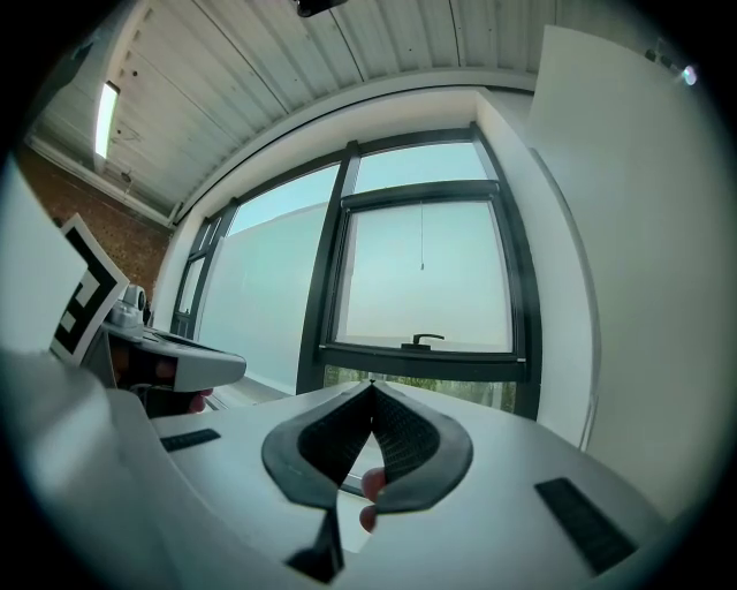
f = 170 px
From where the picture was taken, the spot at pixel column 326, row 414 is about 2.7 in away.
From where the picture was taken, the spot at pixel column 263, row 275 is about 44.4 in away.
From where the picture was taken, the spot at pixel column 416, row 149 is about 41.6 in away.
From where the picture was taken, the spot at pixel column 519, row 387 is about 19.9 in away.
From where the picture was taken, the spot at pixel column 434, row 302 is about 29.1 in away.
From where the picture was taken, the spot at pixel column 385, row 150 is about 45.0 in away.
